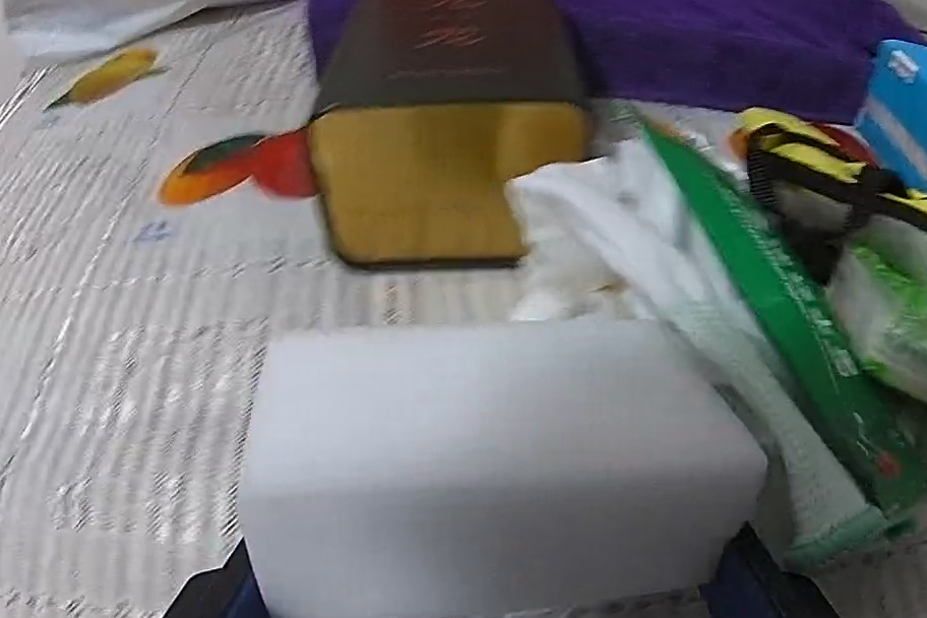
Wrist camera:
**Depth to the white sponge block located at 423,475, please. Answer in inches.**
3 in

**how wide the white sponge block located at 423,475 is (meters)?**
0.05 m

